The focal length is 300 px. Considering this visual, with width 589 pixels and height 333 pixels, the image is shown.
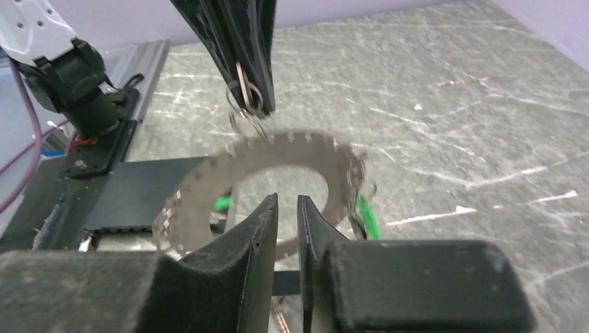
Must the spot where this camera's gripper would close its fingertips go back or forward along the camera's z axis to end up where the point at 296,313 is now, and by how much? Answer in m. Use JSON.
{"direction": "forward", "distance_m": 0.130}

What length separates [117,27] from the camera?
653 mm

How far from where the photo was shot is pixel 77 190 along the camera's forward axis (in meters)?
0.410

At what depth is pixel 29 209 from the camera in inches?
15.44

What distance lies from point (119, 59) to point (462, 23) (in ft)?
2.351

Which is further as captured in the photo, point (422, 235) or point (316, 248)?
point (422, 235)

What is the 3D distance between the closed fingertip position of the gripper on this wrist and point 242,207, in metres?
0.225

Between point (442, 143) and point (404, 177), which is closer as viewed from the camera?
point (404, 177)

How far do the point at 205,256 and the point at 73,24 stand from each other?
79.8cm

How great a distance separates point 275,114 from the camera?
1.548 feet

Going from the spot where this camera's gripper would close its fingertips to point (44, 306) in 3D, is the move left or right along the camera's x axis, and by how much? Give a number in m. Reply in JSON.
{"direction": "left", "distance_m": 0.020}

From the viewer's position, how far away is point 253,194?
0.374 m

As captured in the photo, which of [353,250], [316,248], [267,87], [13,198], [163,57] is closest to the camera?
[353,250]

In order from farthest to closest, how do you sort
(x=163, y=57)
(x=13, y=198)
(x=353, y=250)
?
(x=163, y=57), (x=13, y=198), (x=353, y=250)

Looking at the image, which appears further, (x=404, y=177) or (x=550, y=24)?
(x=550, y=24)

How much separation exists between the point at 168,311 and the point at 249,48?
0.113 metres

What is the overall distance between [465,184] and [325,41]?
0.394 m

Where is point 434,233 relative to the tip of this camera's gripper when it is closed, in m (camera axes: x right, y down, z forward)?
(0.147, 0.053, 0.167)

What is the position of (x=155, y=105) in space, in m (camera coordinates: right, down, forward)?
(-0.251, -0.105, 0.524)

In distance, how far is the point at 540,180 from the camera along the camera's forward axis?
344mm

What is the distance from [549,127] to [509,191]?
0.437ft

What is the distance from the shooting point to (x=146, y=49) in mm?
659

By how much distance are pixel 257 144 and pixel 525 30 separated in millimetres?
643

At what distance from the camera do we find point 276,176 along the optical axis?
1.277 feet

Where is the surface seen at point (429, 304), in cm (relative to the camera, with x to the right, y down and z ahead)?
(1.3, 1.4, 3.0)

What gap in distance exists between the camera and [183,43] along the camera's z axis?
0.683 metres

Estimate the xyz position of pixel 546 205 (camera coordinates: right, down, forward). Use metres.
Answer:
(0.267, 0.043, 0.322)
